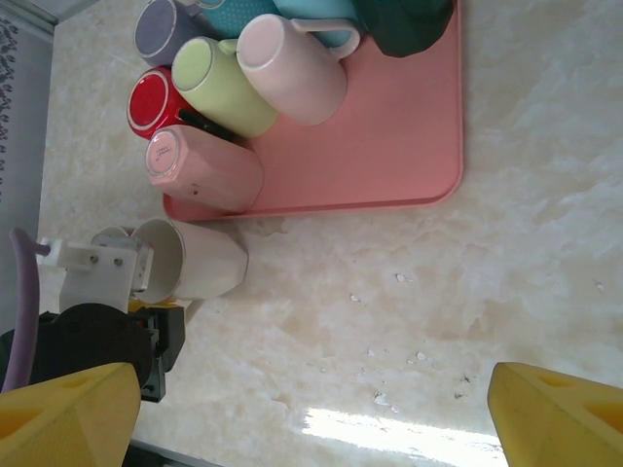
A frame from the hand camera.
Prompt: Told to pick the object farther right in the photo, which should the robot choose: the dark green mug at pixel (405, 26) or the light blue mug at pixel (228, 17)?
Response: The dark green mug

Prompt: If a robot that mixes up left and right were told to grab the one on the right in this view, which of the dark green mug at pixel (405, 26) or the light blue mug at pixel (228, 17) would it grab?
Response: The light blue mug

